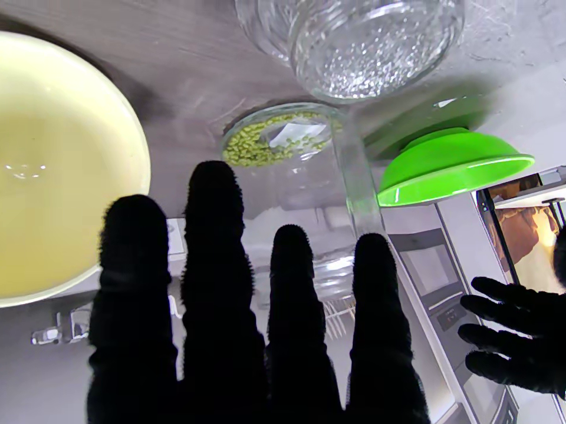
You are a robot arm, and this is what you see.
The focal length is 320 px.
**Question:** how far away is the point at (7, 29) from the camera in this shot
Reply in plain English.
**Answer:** The distance between the lens and the point at (7, 29) is 13.0 cm.

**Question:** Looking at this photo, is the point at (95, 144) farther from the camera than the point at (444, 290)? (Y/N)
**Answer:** N

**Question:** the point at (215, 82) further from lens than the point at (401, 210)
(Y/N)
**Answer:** N

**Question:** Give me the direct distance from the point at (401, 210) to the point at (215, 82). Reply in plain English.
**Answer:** Measured point to point, the point at (401, 210) and the point at (215, 82) are 92.4 cm apart.

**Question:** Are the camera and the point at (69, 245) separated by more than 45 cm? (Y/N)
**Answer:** N

